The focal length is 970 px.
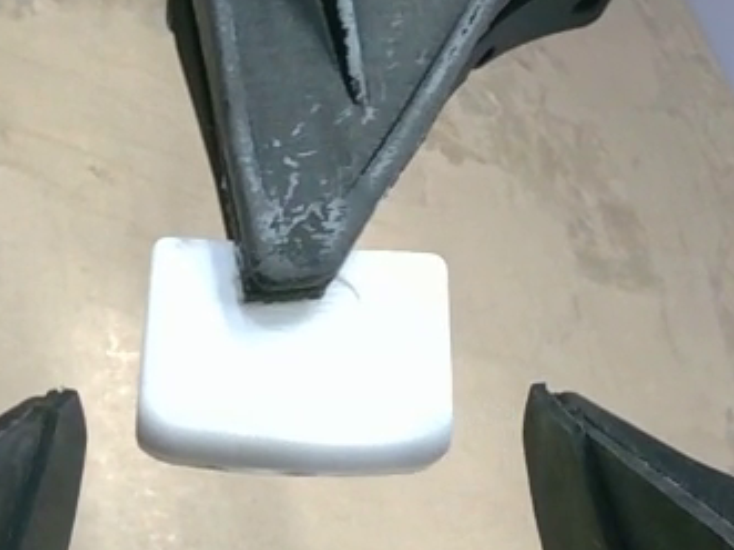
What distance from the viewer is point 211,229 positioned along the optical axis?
479 millimetres

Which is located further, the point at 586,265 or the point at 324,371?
the point at 586,265

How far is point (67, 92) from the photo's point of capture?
470mm

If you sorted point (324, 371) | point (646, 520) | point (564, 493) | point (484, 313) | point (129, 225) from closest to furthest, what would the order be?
point (646, 520), point (564, 493), point (324, 371), point (129, 225), point (484, 313)

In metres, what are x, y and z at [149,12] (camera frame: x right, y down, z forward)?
(-0.122, -0.148, 0.527)

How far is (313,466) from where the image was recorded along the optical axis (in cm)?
14.9

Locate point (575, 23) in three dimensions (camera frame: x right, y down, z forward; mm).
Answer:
(48, -59, 223)

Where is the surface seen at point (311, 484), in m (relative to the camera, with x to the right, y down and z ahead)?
(-0.026, 0.094, 0.440)

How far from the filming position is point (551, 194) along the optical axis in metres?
0.65

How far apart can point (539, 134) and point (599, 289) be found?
0.400 feet

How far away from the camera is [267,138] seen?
0.510ft

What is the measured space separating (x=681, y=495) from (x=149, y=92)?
1.467ft

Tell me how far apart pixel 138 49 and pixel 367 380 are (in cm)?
40.3

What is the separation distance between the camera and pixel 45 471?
0.12 metres

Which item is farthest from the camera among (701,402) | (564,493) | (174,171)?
(701,402)

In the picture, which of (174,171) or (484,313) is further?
(484,313)

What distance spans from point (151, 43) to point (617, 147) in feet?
1.20

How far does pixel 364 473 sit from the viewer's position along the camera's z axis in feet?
0.49

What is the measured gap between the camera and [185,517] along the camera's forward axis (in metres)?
0.40

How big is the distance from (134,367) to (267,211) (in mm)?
287

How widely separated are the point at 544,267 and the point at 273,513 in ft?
0.85

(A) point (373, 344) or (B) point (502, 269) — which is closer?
(A) point (373, 344)

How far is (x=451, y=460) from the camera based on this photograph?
0.49 metres
